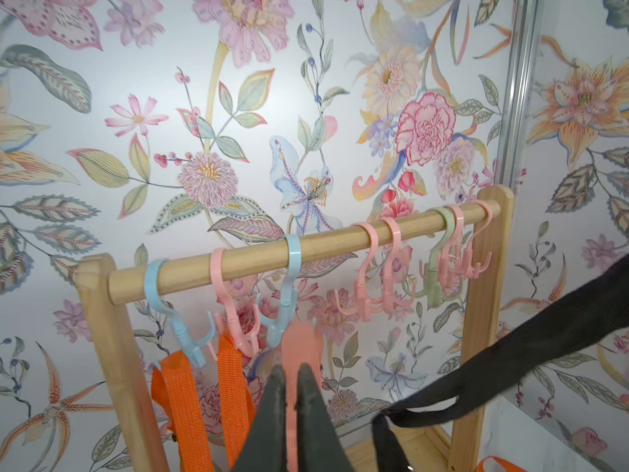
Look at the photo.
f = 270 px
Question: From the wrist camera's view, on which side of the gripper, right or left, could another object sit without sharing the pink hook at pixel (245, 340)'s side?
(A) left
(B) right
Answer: (B) right

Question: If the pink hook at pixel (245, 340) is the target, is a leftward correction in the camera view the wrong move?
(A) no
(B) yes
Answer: (A) no

